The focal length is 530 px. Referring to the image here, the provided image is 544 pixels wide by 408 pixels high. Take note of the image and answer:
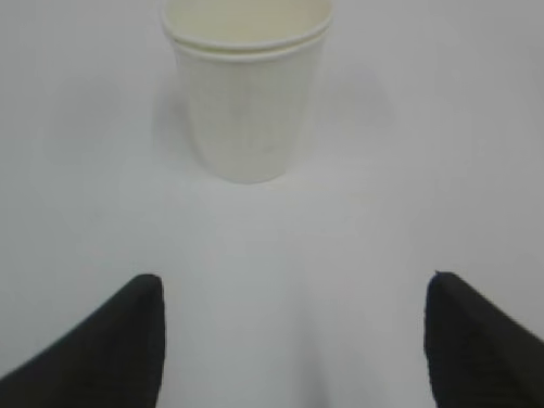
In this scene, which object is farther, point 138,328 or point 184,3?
point 184,3

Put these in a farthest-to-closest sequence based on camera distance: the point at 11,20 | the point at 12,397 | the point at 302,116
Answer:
the point at 11,20, the point at 302,116, the point at 12,397

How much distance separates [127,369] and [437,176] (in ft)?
0.704

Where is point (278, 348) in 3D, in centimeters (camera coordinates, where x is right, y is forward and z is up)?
(0.3, 21.1, -5.6)

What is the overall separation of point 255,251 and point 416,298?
0.072m

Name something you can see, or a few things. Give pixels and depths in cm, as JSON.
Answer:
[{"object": "white paper cup", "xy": [248, 72], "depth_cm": 21.2}]

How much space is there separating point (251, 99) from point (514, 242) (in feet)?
0.454

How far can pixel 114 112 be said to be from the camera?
30.5 cm

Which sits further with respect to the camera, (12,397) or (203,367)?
(203,367)

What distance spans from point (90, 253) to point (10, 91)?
5.35 inches

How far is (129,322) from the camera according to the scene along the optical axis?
0.099 meters

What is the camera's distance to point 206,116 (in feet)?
0.783

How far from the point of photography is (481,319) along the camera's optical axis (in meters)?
0.095

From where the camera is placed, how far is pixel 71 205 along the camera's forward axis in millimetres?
257

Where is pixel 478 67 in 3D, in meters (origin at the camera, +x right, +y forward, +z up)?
(0.136, 0.345, 0.090)

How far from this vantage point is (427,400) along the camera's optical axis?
0.651ft

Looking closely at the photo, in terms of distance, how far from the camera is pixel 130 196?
0.262 m

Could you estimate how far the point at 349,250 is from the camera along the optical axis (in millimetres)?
244
